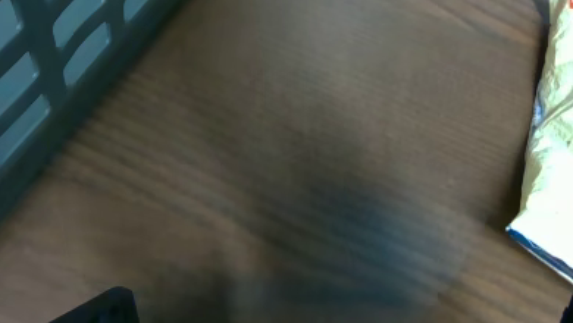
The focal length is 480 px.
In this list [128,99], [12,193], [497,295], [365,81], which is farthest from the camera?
[365,81]

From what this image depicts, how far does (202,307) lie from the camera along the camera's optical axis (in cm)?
19.2

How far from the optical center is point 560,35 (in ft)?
0.840

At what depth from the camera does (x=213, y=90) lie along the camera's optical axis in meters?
0.239

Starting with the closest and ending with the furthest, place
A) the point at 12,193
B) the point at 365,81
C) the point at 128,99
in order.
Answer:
the point at 12,193
the point at 128,99
the point at 365,81

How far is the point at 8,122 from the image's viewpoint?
0.501 feet

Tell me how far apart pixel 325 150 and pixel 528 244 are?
3.95 inches

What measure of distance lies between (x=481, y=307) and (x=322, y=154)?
0.331ft

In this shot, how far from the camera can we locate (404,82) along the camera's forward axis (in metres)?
0.259

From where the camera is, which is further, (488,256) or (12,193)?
(488,256)

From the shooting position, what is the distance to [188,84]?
238 millimetres

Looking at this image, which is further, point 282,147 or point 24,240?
point 282,147

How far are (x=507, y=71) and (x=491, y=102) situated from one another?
30mm

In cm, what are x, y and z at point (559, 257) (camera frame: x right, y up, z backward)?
(11.1, -3.9, -18.2)

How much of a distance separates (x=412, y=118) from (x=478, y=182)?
0.048 meters

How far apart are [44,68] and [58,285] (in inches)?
3.28

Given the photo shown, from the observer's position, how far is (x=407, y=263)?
0.211 m

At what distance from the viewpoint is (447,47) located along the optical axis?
0.276 m

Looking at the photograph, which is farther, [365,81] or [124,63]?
[365,81]

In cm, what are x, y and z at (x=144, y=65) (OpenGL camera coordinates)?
(-6.7, 4.7, -23.9)

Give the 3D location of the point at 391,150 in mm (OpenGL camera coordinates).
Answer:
(54, 6, -238)

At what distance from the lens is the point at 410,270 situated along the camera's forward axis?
0.210m

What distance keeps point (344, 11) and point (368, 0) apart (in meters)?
0.019
